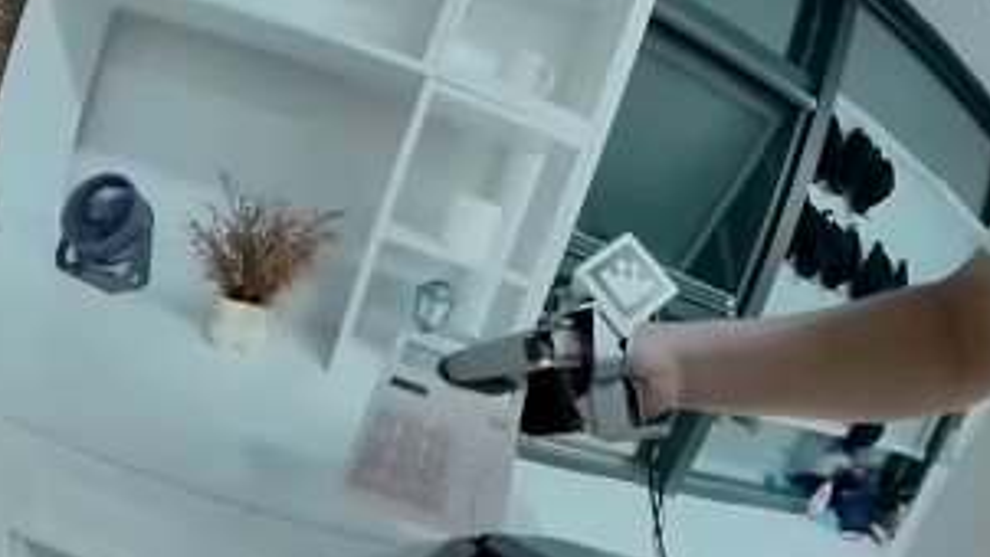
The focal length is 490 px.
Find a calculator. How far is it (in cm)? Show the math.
Location: (431, 450)
Edge pixels: (367, 409), (513, 457)
Span in pixels = √((513 − 367)² + (457 − 409)²) = 154 px
Physical span ≈ 11.8 cm
Depth = focal length × physical span ÷ span in pixels = 490 × 11.8 ÷ 154 = 37.5 cm
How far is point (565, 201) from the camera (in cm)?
79.2
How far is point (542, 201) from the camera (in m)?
0.894
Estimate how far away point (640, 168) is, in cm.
153.4
